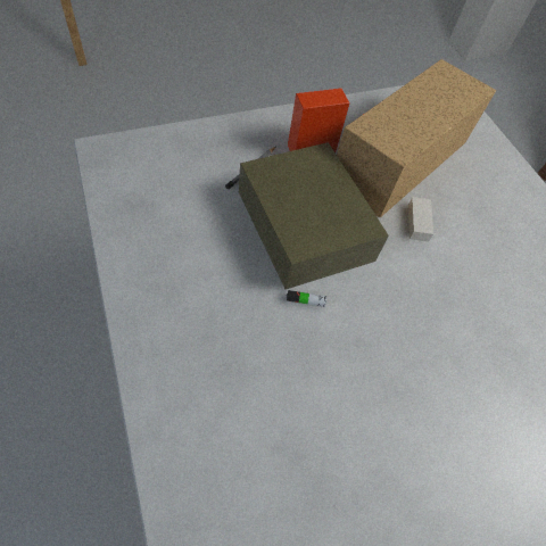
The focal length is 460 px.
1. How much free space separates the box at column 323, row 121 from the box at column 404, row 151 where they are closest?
31 mm
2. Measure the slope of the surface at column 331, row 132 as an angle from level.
90°
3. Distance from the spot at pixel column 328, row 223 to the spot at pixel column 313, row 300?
102 mm
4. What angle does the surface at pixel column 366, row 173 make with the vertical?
0°
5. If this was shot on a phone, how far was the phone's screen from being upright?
58°
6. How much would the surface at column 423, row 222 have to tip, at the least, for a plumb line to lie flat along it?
90°
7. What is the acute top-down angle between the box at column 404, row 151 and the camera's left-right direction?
46°
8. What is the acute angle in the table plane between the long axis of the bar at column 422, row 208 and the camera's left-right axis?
83°
